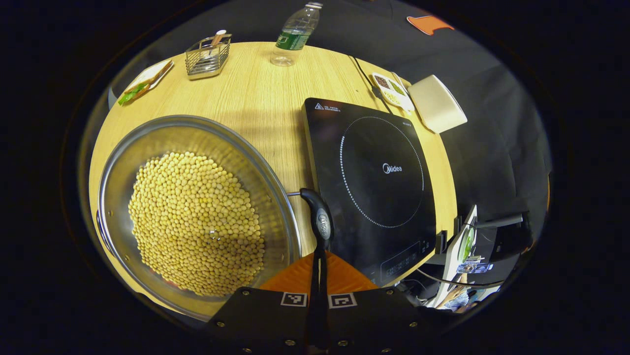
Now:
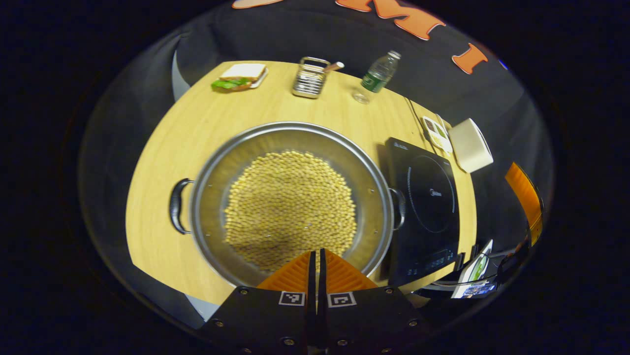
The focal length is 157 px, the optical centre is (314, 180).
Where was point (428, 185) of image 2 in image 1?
[380, 157]
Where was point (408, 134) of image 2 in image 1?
[350, 92]
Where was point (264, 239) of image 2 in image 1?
[168, 259]
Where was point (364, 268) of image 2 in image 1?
hidden
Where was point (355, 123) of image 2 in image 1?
[265, 89]
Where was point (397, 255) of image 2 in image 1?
hidden
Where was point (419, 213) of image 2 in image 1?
[363, 205]
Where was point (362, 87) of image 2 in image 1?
[279, 49]
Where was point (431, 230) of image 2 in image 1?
[390, 223]
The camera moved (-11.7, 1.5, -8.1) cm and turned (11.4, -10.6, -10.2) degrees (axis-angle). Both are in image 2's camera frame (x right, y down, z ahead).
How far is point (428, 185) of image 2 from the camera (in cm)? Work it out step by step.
In image 1: (380, 157)
Lens distortion: too large to triangulate
Depth ≈ 28.9 cm
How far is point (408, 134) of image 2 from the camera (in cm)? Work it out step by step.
In image 1: (350, 92)
Lens distortion: too large to triangulate
Depth ≈ 41.6 cm
